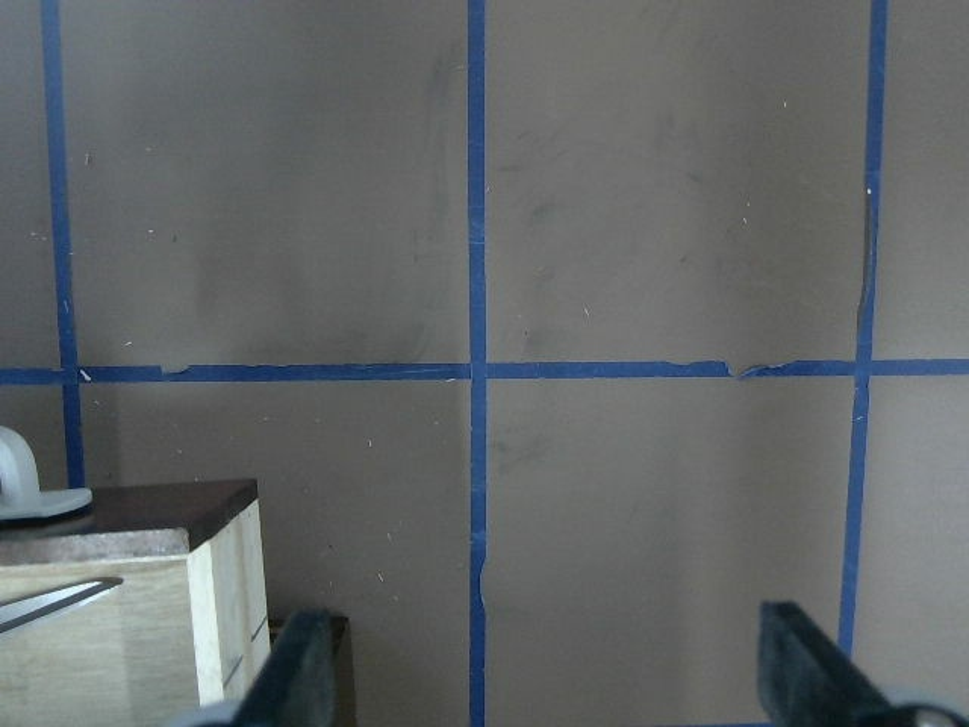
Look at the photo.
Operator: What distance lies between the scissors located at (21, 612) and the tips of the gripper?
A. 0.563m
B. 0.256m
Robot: B. 0.256m
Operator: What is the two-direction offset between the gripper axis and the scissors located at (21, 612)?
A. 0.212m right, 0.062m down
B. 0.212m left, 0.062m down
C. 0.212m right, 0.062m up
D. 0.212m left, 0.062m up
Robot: B. 0.212m left, 0.062m down
